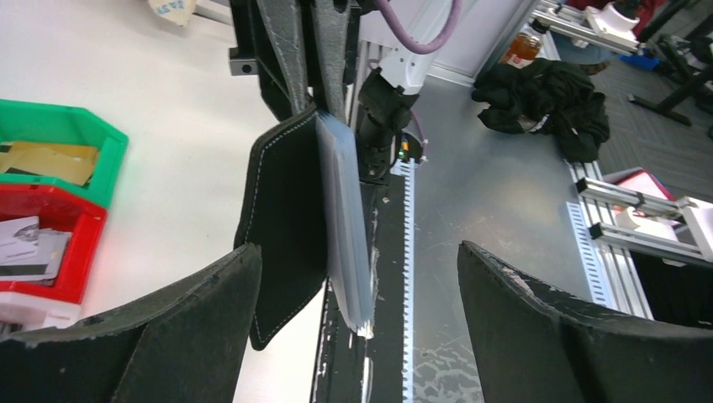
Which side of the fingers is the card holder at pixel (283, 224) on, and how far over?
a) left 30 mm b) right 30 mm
a) left 30 mm
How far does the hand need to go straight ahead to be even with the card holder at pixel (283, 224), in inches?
0.3 in.
